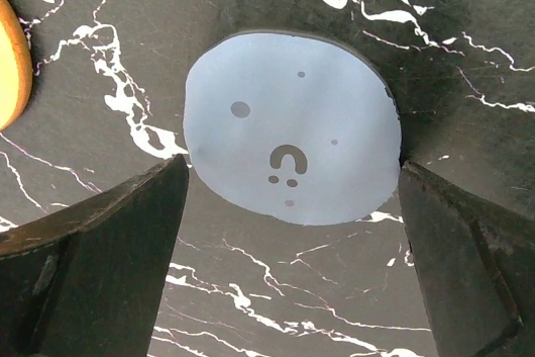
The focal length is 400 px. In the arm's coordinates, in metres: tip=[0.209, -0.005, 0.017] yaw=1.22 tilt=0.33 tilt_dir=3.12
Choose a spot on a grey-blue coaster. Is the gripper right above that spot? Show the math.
Grey-blue coaster: pixel (291, 140)
Spot straight below the gripper: (291, 166)
Error right in the image ≈ 0.001 m
Error up in the image ≈ 0.013 m
Image right, in the arm's axes = (cos(yaw), sin(yaw)) = (cos(1.22), sin(1.22)) = (0.344, 0.939)
Image up, in the arm's axes = (-sin(yaw), cos(yaw)) = (-0.939, 0.344)
Move = error right × image right + error up × image up = 0.001 × (0.344, 0.939) + 0.013 × (-0.939, 0.344) = (-0.012, 0.005) m
Goal = tip + move = (0.209, -0.005) + (-0.012, 0.005) = (0.197, 0.000) m
Length of the move = √((-0.012)² + 0.005²) = 0.013 m
Lined up (within 0.02 m)? 0.013 < 0.02, so yes
